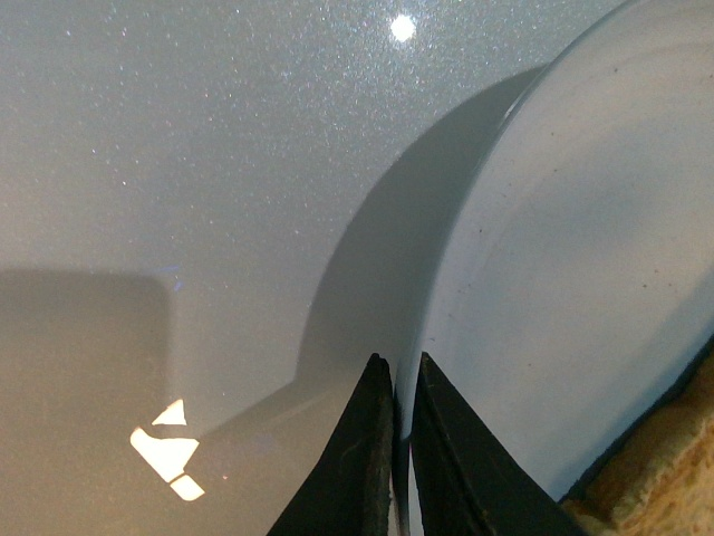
The spot at (257,408) is how far from the camera?
1: 16.2 cm 2: 10.8 cm 3: 24.2 cm
Answer: 2
Depth of the spot at (584,313) from the viewer?
1: 6.3 cm 2: 22.3 cm 3: 11.8 cm 4: 42.0 cm
Answer: 3
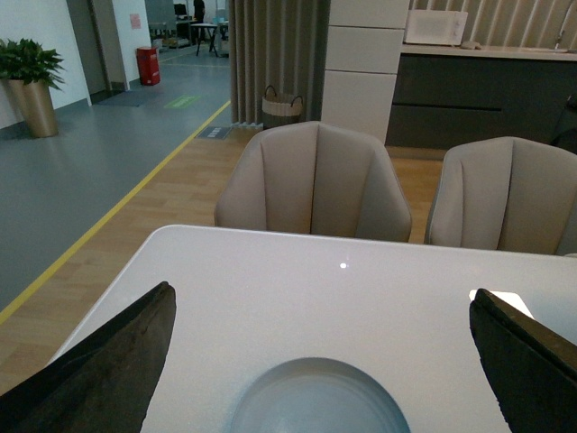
The spot at (315,291) is how far from the camera?
1: 63.7 cm 2: 130.4 cm
Answer: 1
Depth of the spot at (269,295) from the viewer?
1: 62.8 cm 2: 15.1 cm 3: 30.8 cm
Answer: 1
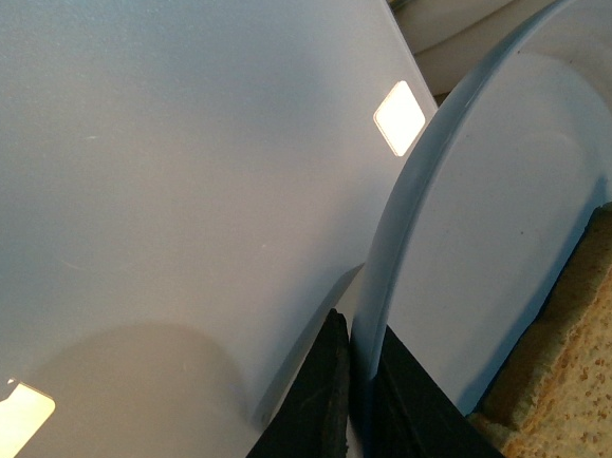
The spot at (190,138) is how far from the camera?
1: 13.9 cm 2: 22.8 cm 3: 37.4 cm
Answer: 3
Depth of the spot at (249,371) from the viewer?
1: 41.1 cm 2: 20.5 cm
Answer: 1
